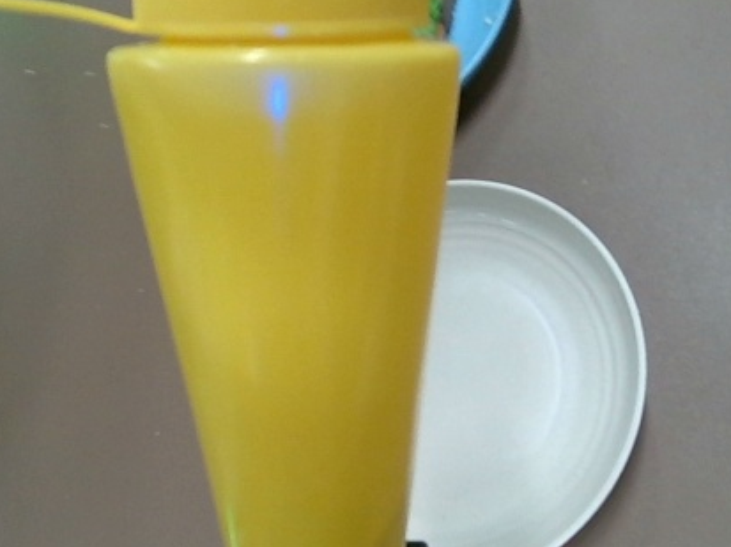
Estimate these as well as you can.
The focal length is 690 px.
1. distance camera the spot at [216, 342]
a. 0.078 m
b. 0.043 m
a. 0.078 m
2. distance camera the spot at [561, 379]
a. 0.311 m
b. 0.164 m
a. 0.311 m
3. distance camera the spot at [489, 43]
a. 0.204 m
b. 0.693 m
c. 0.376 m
c. 0.376 m
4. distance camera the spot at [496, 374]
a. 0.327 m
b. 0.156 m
a. 0.327 m
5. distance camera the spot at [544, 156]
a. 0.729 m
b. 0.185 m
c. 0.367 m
c. 0.367 m
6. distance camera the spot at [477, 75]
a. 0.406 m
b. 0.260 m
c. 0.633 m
a. 0.406 m
